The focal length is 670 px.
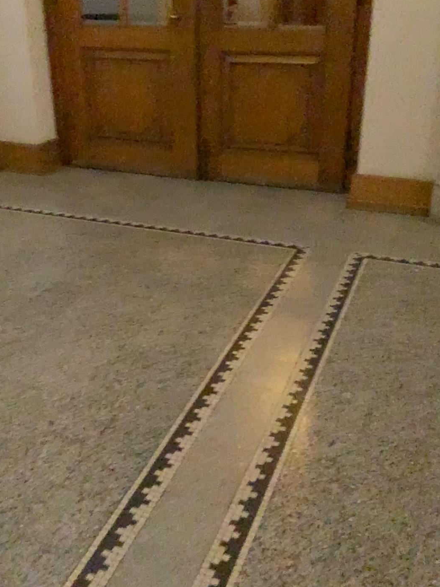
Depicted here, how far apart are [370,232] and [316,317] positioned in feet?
3.70

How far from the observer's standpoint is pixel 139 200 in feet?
14.4

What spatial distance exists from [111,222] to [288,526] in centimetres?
254

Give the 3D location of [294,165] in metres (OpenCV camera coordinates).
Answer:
(0.51, -0.88, 4.55)

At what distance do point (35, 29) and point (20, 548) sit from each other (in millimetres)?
3940

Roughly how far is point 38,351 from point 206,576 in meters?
1.27

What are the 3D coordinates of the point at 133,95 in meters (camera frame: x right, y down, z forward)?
(-0.62, -1.43, 4.72)

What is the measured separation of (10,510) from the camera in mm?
1936

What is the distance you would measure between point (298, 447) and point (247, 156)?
9.25 feet

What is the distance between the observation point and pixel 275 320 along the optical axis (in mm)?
2949

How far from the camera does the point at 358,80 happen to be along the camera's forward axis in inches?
164

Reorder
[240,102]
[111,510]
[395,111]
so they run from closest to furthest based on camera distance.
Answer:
[111,510] < [395,111] < [240,102]

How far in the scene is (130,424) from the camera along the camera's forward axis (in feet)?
7.50

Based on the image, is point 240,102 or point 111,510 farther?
point 240,102

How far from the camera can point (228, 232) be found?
389cm

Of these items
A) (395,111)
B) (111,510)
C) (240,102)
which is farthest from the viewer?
(240,102)

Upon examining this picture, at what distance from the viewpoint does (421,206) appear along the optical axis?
158 inches

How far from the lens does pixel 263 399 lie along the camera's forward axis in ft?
7.96

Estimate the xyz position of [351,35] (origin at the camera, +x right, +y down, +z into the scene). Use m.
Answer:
(0.82, -1.59, 4.07)

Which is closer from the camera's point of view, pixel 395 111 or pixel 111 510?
pixel 111 510

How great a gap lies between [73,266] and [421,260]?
1810 mm

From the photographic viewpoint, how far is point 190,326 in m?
2.89
